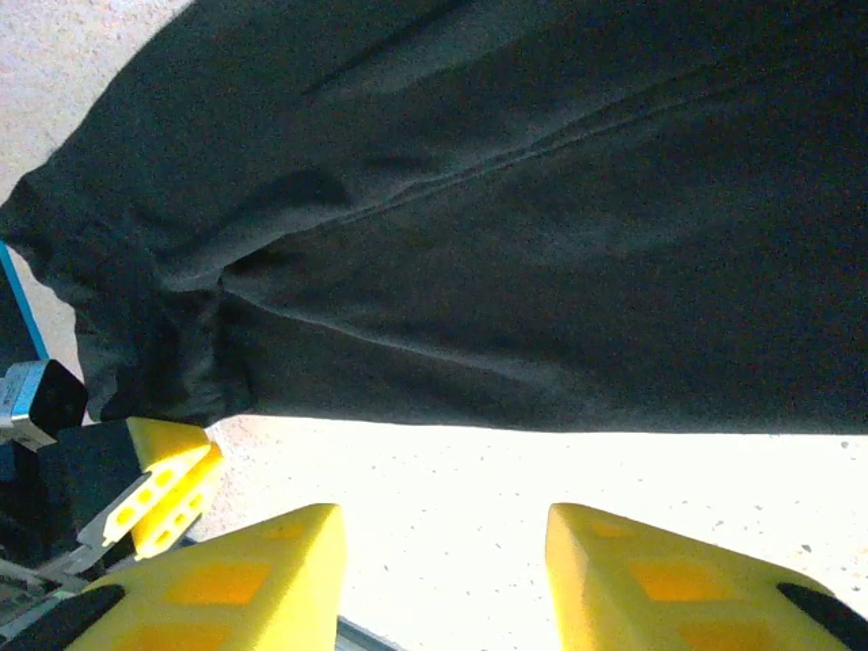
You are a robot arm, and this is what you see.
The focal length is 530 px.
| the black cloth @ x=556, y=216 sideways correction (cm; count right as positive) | +4.0 |
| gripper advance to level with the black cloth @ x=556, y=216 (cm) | 11.6 |
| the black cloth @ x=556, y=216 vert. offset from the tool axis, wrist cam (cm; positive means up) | +2.6 |
